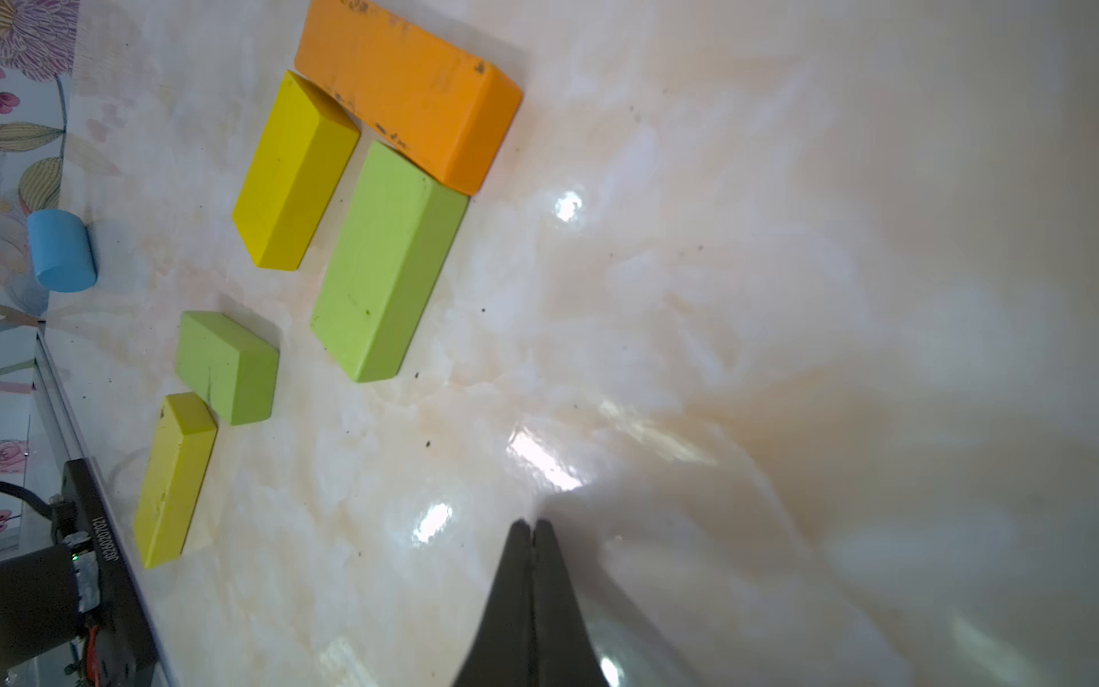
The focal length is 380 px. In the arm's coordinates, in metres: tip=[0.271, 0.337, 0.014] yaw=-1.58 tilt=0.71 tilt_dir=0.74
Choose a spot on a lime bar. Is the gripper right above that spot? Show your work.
Lime bar: pixel (406, 213)
Spot straight below the gripper: (547, 545)
Offset right in the picture ≈ -0.033 m
Offset up in the picture ≈ 0.080 m
Picture right, in the arm's axes = (cos(yaw), sin(yaw)) = (cos(-1.58), sin(-1.58)) = (-0.009, -1.000)
Picture up, in the arm's axes = (-sin(yaw), cos(yaw)) = (1.000, -0.009)
Move = offset right · picture right + offset up · picture up = -0.033 · (-0.009, -1.000) + 0.080 · (1.000, -0.009) = (0.080, 0.032) m
New position = tip + move = (0.271, 0.337) + (0.080, 0.032) = (0.351, 0.369) m
Distance to move = √(0.080² + 0.032²) = 0.086 m
Lined up (within 0.02 m)? 0.086 ≥ 0.02, so no
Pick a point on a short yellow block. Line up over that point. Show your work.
Short yellow block: pixel (311, 134)
Spot straight below the gripper: (547, 545)
Offset right in the picture ≈ -0.079 m
Offset up in the picture ≈ 0.111 m
Picture right, in the arm's axes = (cos(yaw), sin(yaw)) = (cos(-1.58), sin(-1.58)) = (-0.009, -1.000)
Picture up, in the arm's axes = (-sin(yaw), cos(yaw)) = (1.000, -0.009)
Move = offset right · picture right + offset up · picture up = -0.079 · (-0.009, -1.000) + 0.111 · (1.000, -0.009) = (0.112, 0.078) m
New position = tip + move = (0.271, 0.337) + (0.112, 0.078) = (0.383, 0.415) m
Distance to move = √(0.112² + 0.078²) = 0.136 m
Already lined up (within 0.02 m)? 0.136 ≥ 0.02, so no
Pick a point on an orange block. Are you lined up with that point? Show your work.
Orange block: pixel (425, 91)
Spot straight below the gripper: (547, 545)
Offset right in the picture ≈ -0.026 m
Offset up in the picture ≈ 0.108 m
Picture right, in the arm's axes = (cos(yaw), sin(yaw)) = (cos(-1.58), sin(-1.58)) = (-0.009, -1.000)
Picture up, in the arm's axes = (-sin(yaw), cos(yaw)) = (1.000, -0.009)
Move = offset right · picture right + offset up · picture up = -0.026 · (-0.009, -1.000) + 0.108 · (1.000, -0.009) = (0.108, 0.025) m
New position = tip + move = (0.271, 0.337) + (0.108, 0.025) = (0.379, 0.362) m
Distance to move = √(0.108² + 0.025²) = 0.111 m
Lined up (within 0.02 m)? 0.111 ≥ 0.02, so no
